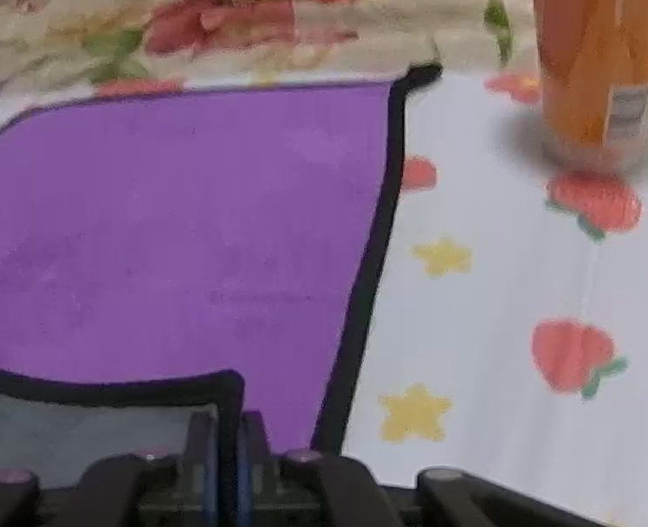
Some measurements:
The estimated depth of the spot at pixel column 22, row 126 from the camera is 423 millimetres.
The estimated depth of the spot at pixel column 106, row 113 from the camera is 414 millimetres.
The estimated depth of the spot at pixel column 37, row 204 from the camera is 334 millimetres.
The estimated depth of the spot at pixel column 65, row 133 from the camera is 401 millimetres.
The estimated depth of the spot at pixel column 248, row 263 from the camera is 273 millimetres.
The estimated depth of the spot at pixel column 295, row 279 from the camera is 260 millimetres.
